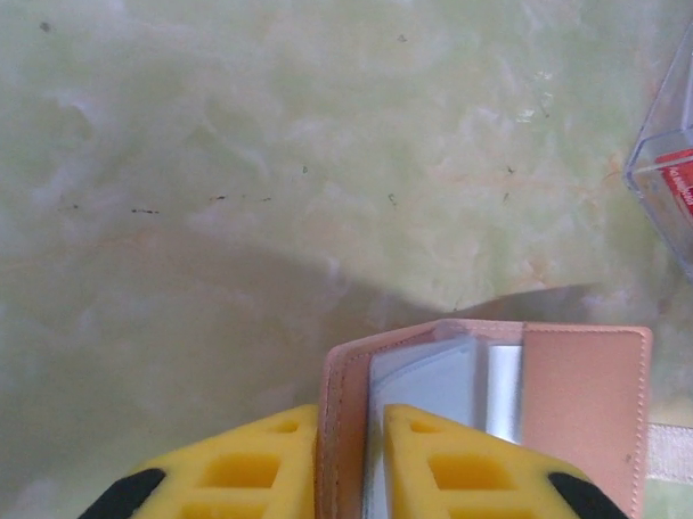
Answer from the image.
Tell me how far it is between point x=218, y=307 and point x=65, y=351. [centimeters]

3.2 centimetres

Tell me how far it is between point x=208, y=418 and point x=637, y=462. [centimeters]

15.7 centimetres

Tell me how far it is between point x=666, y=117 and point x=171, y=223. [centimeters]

22.2 centimetres

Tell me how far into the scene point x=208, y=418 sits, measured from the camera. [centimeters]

10.8 centimetres

